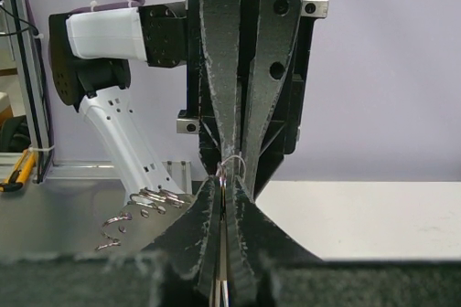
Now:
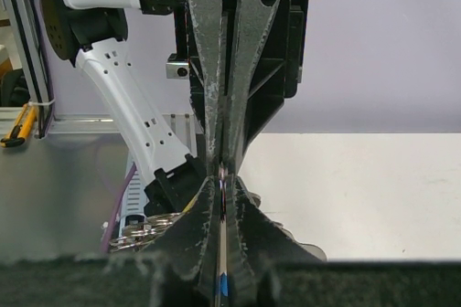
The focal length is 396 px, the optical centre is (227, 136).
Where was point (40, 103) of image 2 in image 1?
[40, 149]
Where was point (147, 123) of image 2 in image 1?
[146, 168]
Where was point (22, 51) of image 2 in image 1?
[26, 99]
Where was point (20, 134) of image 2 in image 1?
[19, 179]
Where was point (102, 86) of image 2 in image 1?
[104, 131]
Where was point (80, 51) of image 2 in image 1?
[85, 98]
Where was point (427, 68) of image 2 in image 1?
[414, 118]
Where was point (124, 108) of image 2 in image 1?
[125, 153]
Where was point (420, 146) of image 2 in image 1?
[411, 194]
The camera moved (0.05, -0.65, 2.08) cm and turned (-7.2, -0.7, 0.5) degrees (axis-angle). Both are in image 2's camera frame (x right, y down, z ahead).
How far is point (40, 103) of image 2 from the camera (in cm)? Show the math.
Match in image 1: (40, 149)
Lens distortion: small
Without the rotation = (40, 149) rotated by (7.2, 0.7, -0.5) degrees = (45, 101)
Disparity in x = 45 − 40 = 5 px, too small to triangulate
Estimated depth ≈ 75.4 cm
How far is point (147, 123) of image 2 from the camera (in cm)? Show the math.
Match in image 1: (146, 168)
Lens distortion: small
Without the rotation = (146, 168) rotated by (7.2, 0.7, -0.5) degrees = (151, 119)
Disparity in x = 151 − 147 = 4 px, too small to triangulate
Estimated depth ≈ 51.4 cm
